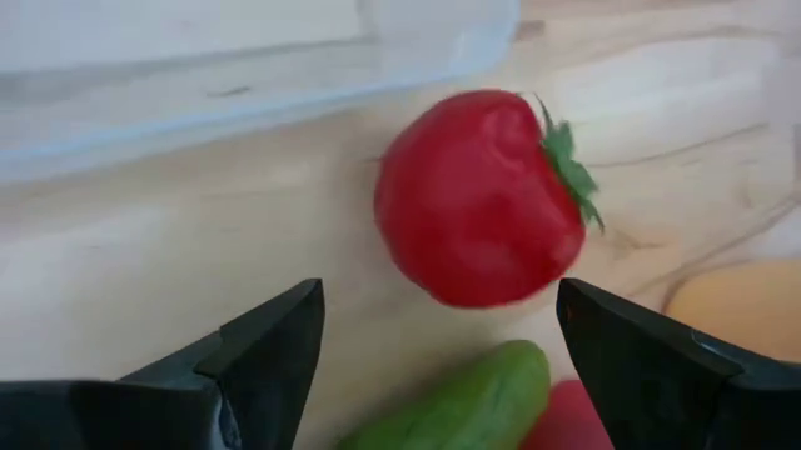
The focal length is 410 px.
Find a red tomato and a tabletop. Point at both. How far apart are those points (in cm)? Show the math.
Red tomato: pixel (482, 194), depth ≈ 10.9 cm
Tabletop: pixel (150, 250), depth ≈ 12.6 cm
Offset in the image plane ≈ 10.2 cm
Depth offset = 12.6 − 10.9 = 1.7 cm
Straight-line distance = √(offset in the image plane² + depth offset²) = √(10.2² + 1.7²) = 10.3 cm
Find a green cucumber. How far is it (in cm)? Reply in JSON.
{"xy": [469, 406], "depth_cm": 14.3}
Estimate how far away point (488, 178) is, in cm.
10.9
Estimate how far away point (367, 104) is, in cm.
15.3
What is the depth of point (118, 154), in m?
0.121
